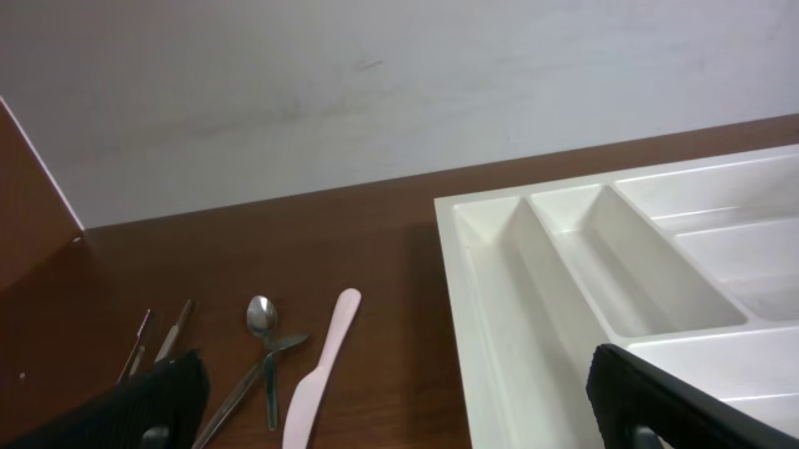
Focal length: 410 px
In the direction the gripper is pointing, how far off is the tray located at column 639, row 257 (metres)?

0.225 metres

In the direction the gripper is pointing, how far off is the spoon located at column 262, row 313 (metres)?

0.224 metres

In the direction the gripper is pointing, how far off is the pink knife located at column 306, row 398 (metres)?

0.142 metres

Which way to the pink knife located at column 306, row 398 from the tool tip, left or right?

left

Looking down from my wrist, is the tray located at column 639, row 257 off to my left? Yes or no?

no

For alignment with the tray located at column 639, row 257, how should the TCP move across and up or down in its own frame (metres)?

right by 0.203 metres, down by 0.103 metres

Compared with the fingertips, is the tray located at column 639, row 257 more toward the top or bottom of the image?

top

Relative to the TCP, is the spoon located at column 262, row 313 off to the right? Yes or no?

no

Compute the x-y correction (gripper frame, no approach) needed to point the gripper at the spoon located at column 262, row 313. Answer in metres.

left by 0.126 metres, down by 0.162 metres

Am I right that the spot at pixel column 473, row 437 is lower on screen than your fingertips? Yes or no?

yes

